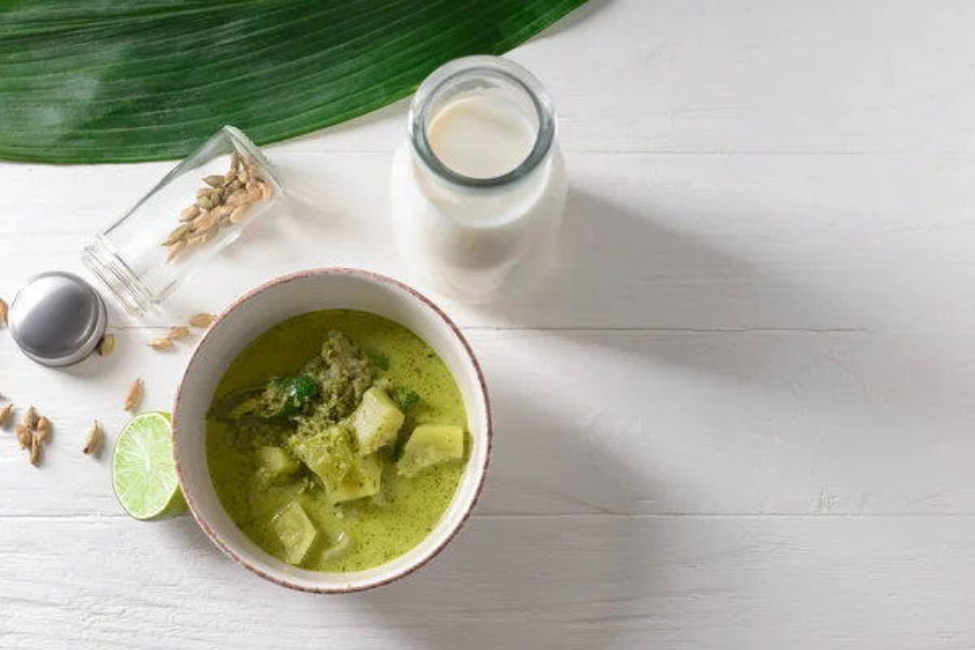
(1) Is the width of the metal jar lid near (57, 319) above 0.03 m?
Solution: yes
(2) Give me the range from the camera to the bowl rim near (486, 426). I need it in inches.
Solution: It's about 28.5 in away.
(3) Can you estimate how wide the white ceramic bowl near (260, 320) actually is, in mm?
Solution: I'd say 140 mm.
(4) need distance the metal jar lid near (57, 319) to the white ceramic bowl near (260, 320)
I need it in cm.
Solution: Around 10.6 cm, point to point.
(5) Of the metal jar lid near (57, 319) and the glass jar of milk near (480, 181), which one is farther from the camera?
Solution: That's the metal jar lid.
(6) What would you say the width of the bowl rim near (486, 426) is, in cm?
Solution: Just about 13.9 cm.
